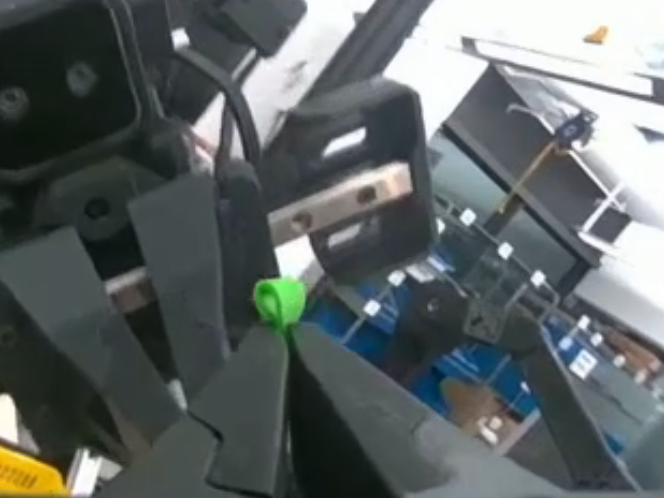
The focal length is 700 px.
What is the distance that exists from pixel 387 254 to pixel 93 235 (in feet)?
0.30

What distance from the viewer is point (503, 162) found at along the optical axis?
19.087 ft

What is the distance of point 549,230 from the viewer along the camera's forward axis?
19.230 ft

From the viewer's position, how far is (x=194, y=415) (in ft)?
0.24

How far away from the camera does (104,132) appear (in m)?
0.18

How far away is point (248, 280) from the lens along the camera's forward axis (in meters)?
0.17

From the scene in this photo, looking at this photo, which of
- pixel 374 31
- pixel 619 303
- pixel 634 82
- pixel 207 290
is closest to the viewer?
pixel 207 290

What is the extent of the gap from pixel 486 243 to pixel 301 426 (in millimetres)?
5916

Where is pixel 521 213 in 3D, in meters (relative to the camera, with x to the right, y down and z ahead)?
(1.473, -0.287, 5.839)

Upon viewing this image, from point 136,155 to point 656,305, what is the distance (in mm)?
5853

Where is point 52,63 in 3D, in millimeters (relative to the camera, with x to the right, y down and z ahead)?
(-68, -45, 161)

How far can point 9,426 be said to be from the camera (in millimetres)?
693

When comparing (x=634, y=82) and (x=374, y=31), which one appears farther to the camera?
(x=634, y=82)

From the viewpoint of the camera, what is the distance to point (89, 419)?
0.473ft

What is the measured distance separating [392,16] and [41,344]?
0.53m

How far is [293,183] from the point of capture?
0.652 ft

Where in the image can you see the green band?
(276,301)

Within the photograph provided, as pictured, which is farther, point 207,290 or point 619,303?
point 619,303
